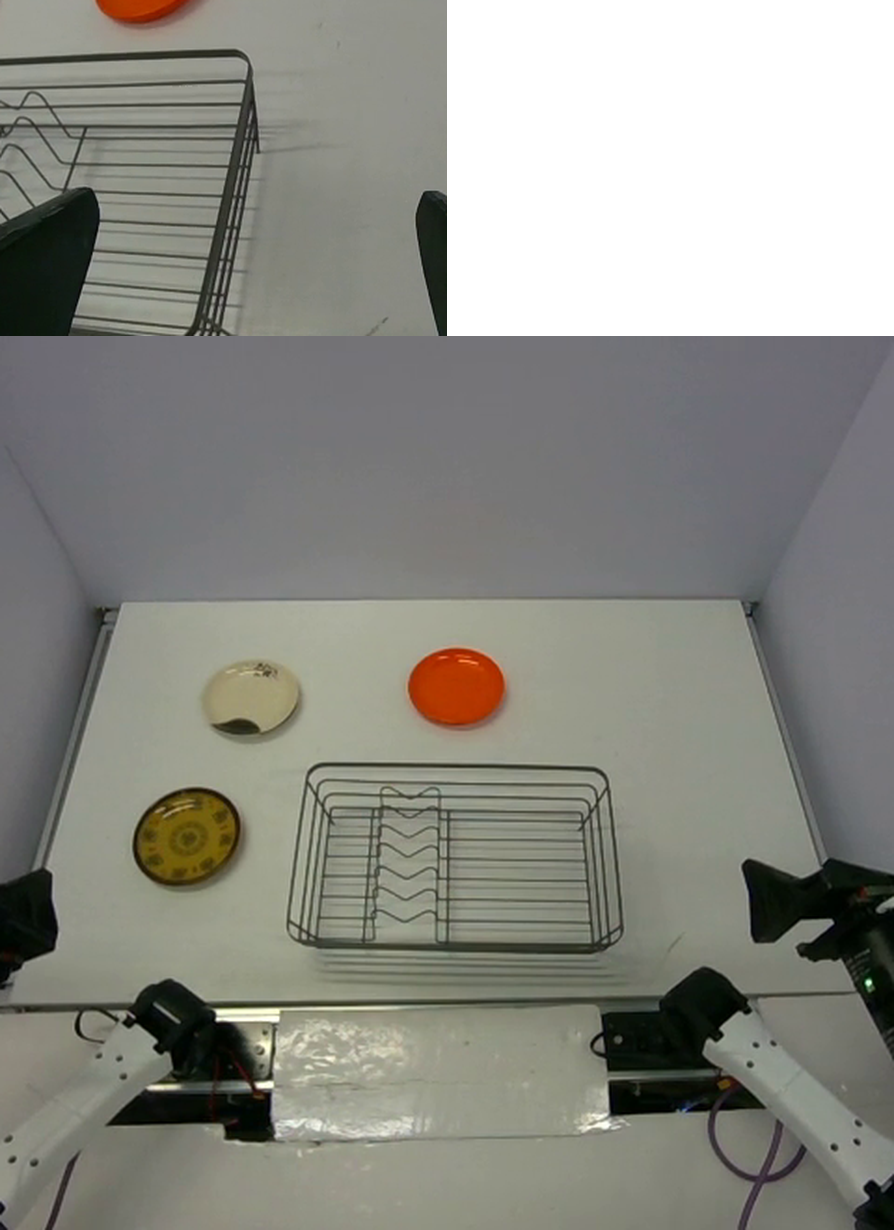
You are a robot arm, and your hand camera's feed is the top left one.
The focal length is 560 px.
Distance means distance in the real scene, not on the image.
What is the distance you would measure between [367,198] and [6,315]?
0.422 meters

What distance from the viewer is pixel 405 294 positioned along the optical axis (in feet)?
1.463

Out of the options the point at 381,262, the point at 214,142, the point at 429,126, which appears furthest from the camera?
the point at 214,142

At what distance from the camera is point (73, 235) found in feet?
0.454

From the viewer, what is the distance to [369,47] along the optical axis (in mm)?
570

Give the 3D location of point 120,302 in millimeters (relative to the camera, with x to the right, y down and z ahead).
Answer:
(-92, 121, 525)

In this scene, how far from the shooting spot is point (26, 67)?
2.356 feet

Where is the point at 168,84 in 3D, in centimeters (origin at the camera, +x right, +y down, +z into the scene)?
(-6.0, -9.4, 63.1)

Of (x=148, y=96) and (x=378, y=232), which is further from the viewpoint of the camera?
(x=148, y=96)

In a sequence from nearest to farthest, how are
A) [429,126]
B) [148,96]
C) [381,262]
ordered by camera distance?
[381,262] → [429,126] → [148,96]

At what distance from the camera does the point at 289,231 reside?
0.503 m

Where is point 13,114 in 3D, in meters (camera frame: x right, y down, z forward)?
(-0.248, -0.064, 0.685)

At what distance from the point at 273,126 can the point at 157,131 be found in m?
0.128

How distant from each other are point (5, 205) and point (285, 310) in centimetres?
33.0

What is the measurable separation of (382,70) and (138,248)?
297 millimetres

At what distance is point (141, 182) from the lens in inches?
22.80

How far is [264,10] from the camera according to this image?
0.641 metres

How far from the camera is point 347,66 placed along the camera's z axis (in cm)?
56.8

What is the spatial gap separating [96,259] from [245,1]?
33.9 cm

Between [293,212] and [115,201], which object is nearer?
[293,212]

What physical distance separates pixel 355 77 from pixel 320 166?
0.107 metres

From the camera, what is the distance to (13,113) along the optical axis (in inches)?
27.01
